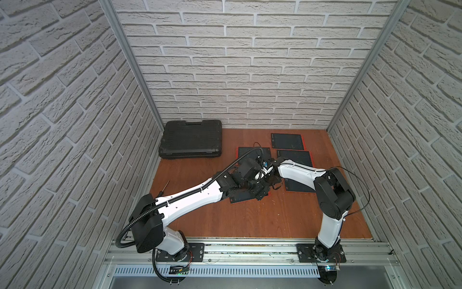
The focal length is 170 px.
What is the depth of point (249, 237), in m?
0.812
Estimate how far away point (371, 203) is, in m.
0.878
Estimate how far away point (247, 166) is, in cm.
57.0
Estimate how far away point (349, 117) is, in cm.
105.9
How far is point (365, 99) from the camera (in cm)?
92.7
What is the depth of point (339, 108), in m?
1.107
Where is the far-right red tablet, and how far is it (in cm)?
(288, 141), 116.1 cm
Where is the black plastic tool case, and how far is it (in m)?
(180, 139), 1.069 m
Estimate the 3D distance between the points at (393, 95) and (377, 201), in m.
0.492
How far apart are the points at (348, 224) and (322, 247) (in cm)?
27.7
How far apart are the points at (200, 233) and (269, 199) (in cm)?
37.8
